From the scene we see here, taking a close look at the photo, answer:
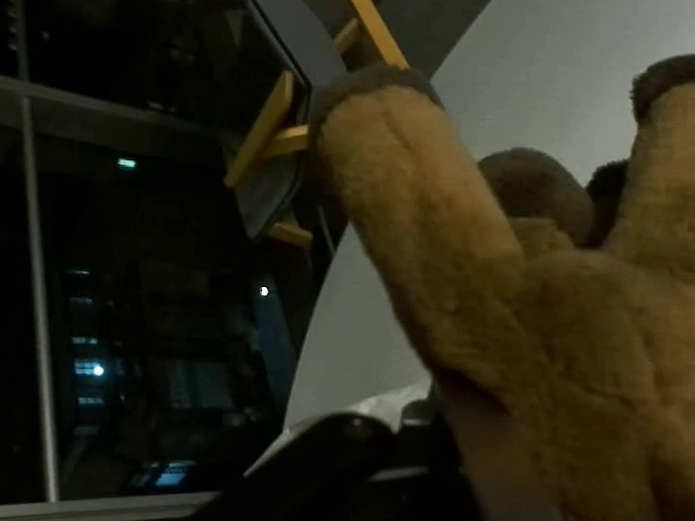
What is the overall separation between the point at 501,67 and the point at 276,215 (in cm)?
158.2

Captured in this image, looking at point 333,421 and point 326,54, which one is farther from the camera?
point 326,54

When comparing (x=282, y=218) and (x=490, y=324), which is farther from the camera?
(x=282, y=218)

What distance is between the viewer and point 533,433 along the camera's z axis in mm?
105

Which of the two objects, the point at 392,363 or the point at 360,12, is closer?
the point at 392,363

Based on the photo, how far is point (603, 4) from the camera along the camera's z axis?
39.7 centimetres

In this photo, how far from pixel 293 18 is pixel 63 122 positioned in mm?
1049

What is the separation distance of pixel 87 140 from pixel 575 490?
106.82 inches

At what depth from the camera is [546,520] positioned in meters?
0.089

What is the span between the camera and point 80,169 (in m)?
2.623

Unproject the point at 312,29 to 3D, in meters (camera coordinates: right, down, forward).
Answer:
(-0.090, -0.599, 1.930)

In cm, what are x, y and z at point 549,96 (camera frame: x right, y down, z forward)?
(11.5, -9.3, 41.8)

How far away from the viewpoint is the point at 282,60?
69.18 inches

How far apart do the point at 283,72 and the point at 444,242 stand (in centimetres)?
171.9

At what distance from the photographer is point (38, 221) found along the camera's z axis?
215.2 centimetres

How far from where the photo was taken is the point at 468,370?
0.109 metres

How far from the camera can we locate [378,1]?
2.308 m
